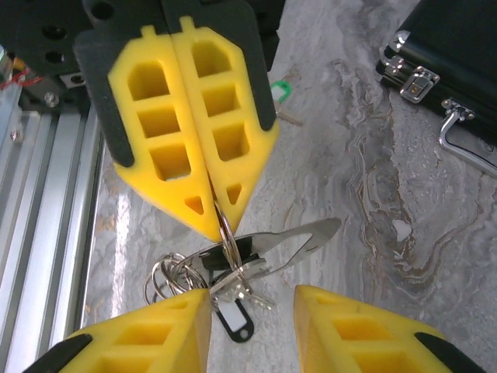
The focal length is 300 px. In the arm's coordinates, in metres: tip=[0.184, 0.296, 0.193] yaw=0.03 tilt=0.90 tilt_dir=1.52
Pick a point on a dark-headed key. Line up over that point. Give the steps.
Dark-headed key: at (245, 247)
Spot straight below the gripper: (232, 322)
Error right in the picture ≈ 0.000 m
Error up in the picture ≈ 0.021 m
Picture right, in the arm's axes = (cos(yaw), sin(yaw)) = (cos(0.03), sin(0.03)) = (1.000, 0.030)
Picture up, in the arm's axes = (-sin(yaw), cos(yaw)) = (-0.030, 1.000)
Move = error right · picture right + error up · picture up = 0.000 · (1.000, 0.030) + 0.021 · (-0.030, 1.000) = (-0.001, 0.021) m
New position = tip + move = (0.184, 0.296) + (-0.001, 0.021) = (0.183, 0.317) m
Distance to move = √((-0.001)² + 0.021²) = 0.021 m
Already lined up (within 0.02 m)? 0.021 ≥ 0.02, so no
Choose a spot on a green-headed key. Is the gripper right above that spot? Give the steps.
Green-headed key: at (279, 91)
Spot straight below the gripper: (232, 322)
Error right in the picture ≈ 0.053 m
Error up in the picture ≈ 0.246 m
Picture right, in the arm's axes = (cos(yaw), sin(yaw)) = (cos(0.03), sin(0.03)) = (1.000, 0.030)
Picture up, in the arm's axes = (-sin(yaw), cos(yaw)) = (-0.030, 1.000)
Move = error right · picture right + error up · picture up = 0.053 · (1.000, 0.030) + 0.246 · (-0.030, 1.000) = (0.046, 0.248) m
New position = tip + move = (0.184, 0.296) + (0.046, 0.248) = (0.230, 0.544) m
Distance to move = √(0.046² + 0.248²) = 0.252 m
Lined up (within 0.02 m)? 0.252 ≥ 0.02, so no
